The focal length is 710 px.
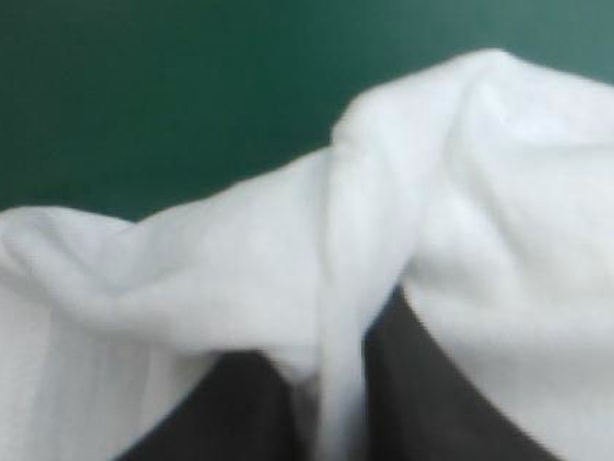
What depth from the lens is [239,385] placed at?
3.44 inches

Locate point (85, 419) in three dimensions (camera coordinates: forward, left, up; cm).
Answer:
(14.8, 4.3, -3.7)

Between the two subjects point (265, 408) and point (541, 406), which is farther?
point (541, 406)

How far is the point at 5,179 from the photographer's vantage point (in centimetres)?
15.8

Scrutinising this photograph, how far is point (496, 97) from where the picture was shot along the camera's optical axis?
0.124m

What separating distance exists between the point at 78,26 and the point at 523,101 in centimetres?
9.2

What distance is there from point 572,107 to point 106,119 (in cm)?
9.3

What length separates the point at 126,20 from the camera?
14.7cm

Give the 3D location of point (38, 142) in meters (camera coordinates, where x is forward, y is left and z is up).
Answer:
(0.155, 0.058, 0.019)

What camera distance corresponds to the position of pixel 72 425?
149 mm

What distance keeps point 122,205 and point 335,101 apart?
0.166ft

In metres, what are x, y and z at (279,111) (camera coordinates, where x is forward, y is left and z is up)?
(0.140, 0.006, 0.024)

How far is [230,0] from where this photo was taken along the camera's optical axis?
14.0cm

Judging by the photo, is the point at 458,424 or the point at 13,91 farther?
the point at 13,91

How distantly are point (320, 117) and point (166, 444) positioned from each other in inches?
3.07

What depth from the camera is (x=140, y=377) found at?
0.468 feet

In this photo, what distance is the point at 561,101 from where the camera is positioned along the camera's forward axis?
124 millimetres

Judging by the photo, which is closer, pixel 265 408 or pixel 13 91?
pixel 265 408

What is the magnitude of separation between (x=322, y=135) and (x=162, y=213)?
1.40 inches

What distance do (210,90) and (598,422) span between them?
0.308ft

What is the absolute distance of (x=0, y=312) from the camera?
156 millimetres
